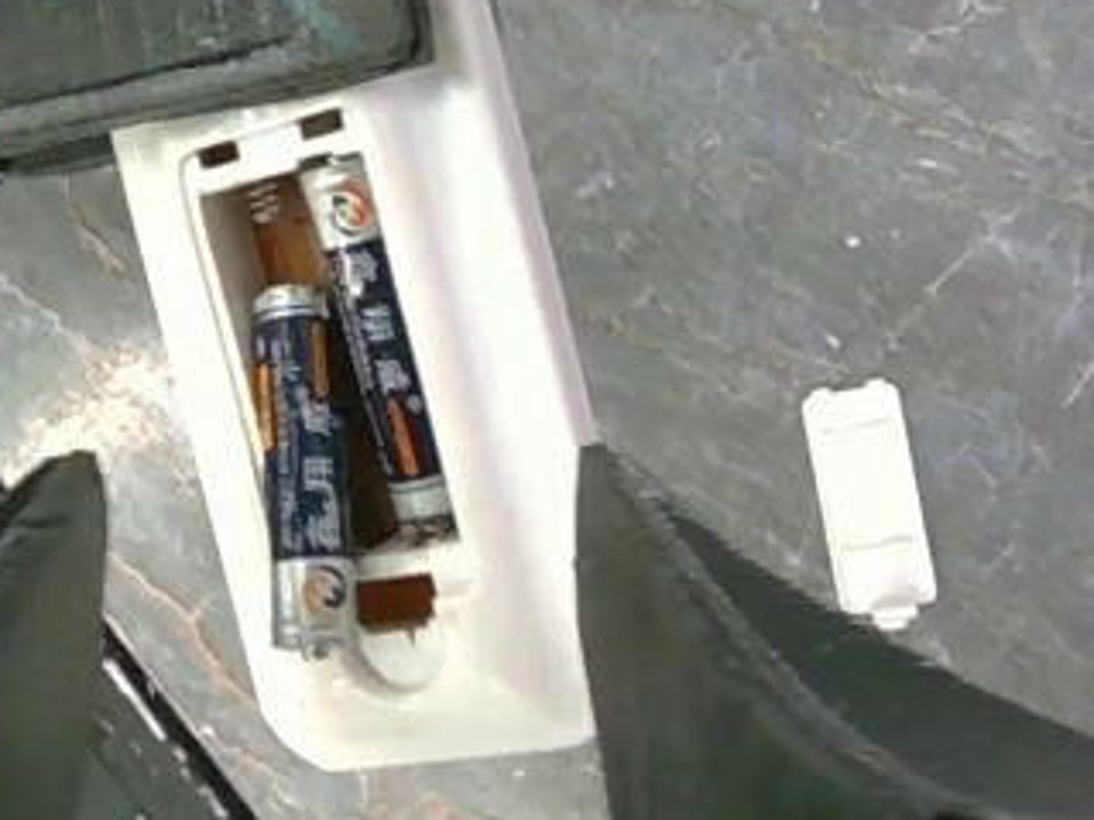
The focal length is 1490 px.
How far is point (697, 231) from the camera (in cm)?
38.9
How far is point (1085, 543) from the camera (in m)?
0.367
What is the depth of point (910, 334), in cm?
37.8
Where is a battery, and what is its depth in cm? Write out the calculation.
Location: (334, 186)
Endpoints: (328, 158), (429, 529)
Span in the image = √((429 − 328)² + (529 − 158)²) = 385 px
True span ≈ 4.4 cm
Depth = focal length × true span ÷ span in the image = 1490 × 4.4 ÷ 385 = 17.0 cm
